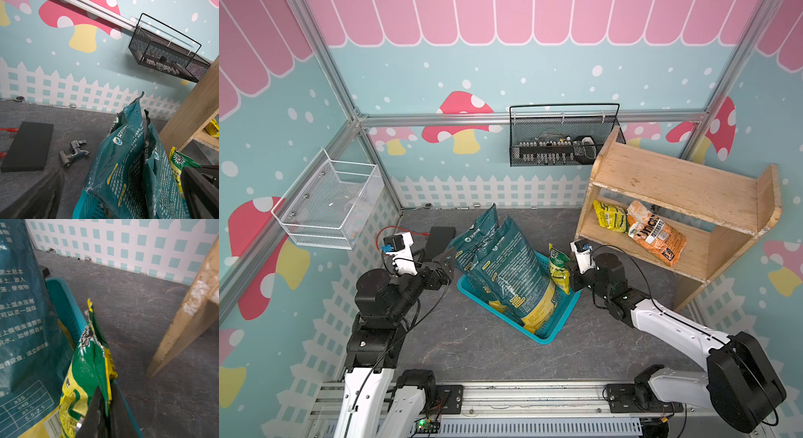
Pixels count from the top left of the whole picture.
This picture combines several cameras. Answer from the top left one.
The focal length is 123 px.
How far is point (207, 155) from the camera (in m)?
0.789
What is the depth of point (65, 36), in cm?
46.7
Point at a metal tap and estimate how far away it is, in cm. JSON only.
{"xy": [73, 152], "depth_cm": 44.1}
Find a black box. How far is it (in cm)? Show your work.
Position in the image: (26, 146)
Opposite edges: (21, 171), (32, 122)
Apparent size = √((32 − 21)² + (171 − 122)²) = 50 px
Physical size ≈ 15.8 cm
Depth = focal length × physical size ÷ apparent size = 123 × 15.8 ÷ 50 = 38.9 cm
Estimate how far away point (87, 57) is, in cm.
53.3
